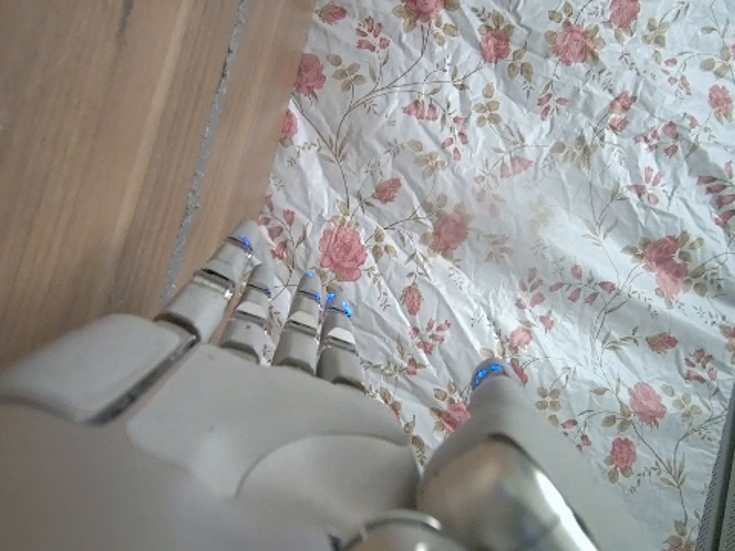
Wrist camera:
What distance is the surface at (483, 51) from the camera at in centimetres? Number only. 57.9
Which is farther out, the surface at (726, 72) or the surface at (54, 230)? surface at (726, 72)
From where the camera stands, is the surface at (689, 484) or the surface at (42, 216) closer? surface at (42, 216)
Distance of the surface at (550, 184) from the lens in centimetres? Number only. 60.0
From this vantage point, how far off is the surface at (715, 452) in centimetres? Number only. 62.8
Please determine how far apart the surface at (483, 51) and the surface at (689, 484) are. Answer in centimetres. Number only. 73.3
